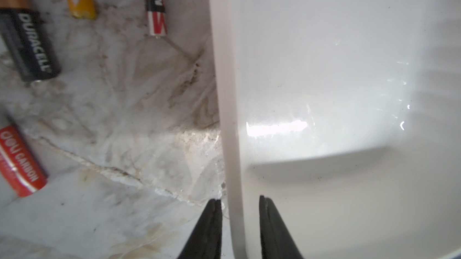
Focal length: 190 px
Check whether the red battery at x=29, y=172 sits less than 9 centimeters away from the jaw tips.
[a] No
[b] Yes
a

